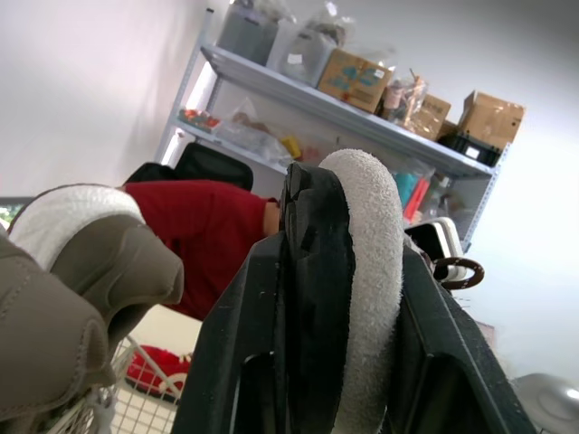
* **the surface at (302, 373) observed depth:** 6 cm
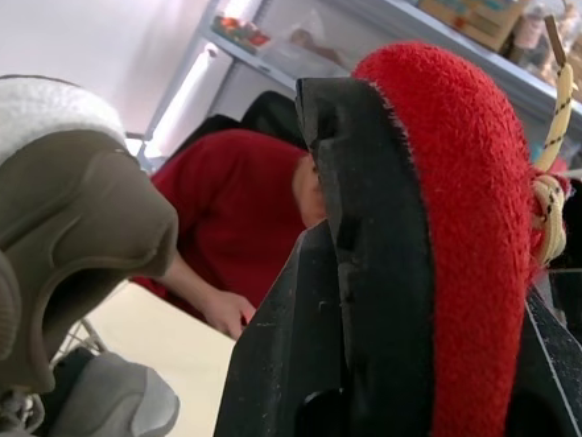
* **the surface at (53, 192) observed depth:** 20 cm
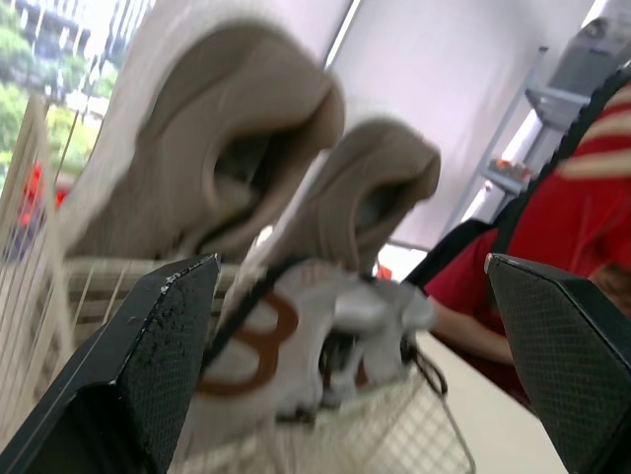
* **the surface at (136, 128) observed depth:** 16 cm
